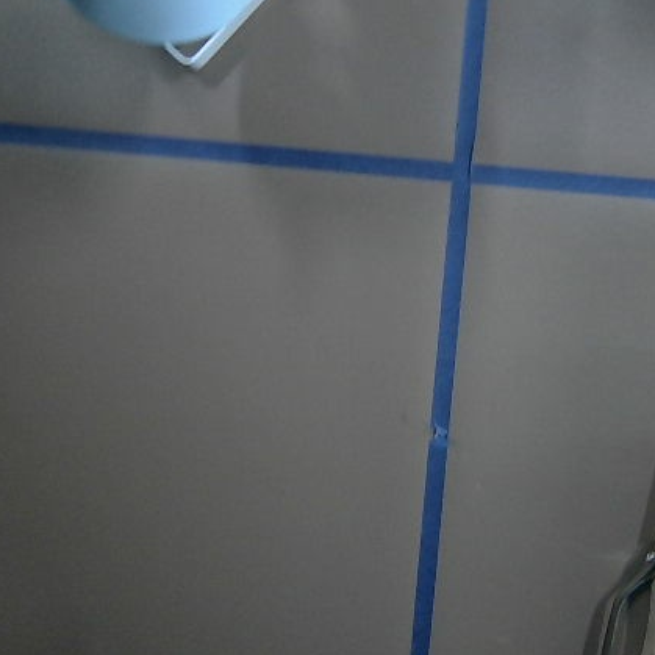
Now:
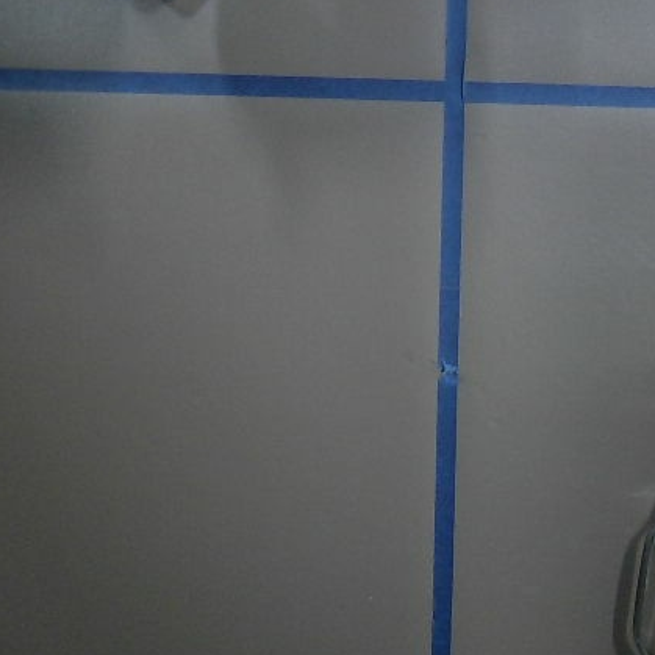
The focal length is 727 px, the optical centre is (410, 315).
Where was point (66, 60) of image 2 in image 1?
[93, 121]
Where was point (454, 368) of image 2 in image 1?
[445, 431]
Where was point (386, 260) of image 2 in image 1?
[388, 327]
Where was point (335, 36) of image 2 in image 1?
[351, 114]
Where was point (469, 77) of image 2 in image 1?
[477, 160]
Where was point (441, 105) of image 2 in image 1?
[449, 185]
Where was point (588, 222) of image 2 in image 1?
[581, 303]
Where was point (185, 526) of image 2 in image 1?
[183, 564]
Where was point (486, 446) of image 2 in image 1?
[472, 506]
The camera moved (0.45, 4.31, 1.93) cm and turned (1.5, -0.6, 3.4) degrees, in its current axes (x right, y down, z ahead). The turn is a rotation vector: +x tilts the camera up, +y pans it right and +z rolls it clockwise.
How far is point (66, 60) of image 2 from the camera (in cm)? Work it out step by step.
In image 1: (93, 121)
Lens distortion: small
With the camera's turn undone = (93, 121) rotated by (-1.5, 0.6, -3.4) degrees = (94, 161)
Shift in y = 161 - 60 = 101 px
Pixels from centre = 161 - 315 = -154 px
Depth = (focal length * move down - pixels from centre * move ahead) / shift = (727 * 4.31 - (-154) * 1.93) / 101 = (3133.37 - (-297.22)) / 101 = 3430.59 / 101 = 34.0 cm
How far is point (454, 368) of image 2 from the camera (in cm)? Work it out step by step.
In image 1: (445, 431)
Lens distortion: small
With the camera's turn undone = (445, 431) rotated by (-1.5, 0.6, -3.4) degrees = (460, 448)
Shift in y = 448 - 368 = 80 px
Pixels from centre = 448 - 315 = 133 px
Depth = (focal length * move down - pixels from centre * move ahead) / shift = (727 * 4.31 - 133 * 1.93) / 80 = (3133.37 - 256.69) / 80 = 2876.68 / 80 = 36.0 cm
